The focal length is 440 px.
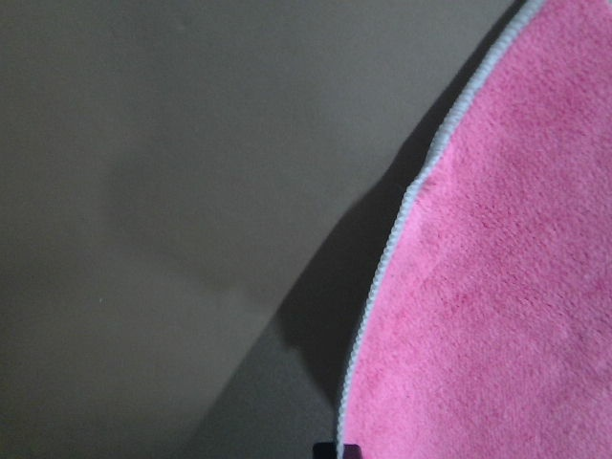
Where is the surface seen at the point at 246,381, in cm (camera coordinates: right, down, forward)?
(-2.8, 6.9, 20.5)

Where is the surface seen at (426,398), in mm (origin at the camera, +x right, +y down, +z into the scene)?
(56, 78, 208)

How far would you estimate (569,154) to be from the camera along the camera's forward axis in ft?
0.647

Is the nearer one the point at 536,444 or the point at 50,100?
the point at 50,100

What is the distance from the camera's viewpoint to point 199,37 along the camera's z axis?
19.0 cm

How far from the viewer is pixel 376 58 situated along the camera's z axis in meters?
0.194

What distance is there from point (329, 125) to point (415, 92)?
4.1 centimetres

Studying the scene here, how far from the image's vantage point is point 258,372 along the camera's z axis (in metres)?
0.205

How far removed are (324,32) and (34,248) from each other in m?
0.158

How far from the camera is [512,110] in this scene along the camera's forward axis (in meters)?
0.196

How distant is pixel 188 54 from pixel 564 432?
244mm

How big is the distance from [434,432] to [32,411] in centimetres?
18.7

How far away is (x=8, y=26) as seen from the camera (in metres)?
0.187

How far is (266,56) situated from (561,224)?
0.494 ft

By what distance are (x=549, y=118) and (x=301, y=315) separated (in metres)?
0.141

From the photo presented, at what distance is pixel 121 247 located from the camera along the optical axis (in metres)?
0.197

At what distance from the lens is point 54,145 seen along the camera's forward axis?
192 millimetres

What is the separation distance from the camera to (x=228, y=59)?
0.192 meters

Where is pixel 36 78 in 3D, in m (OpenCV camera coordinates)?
(-0.115, -0.066, 0.190)
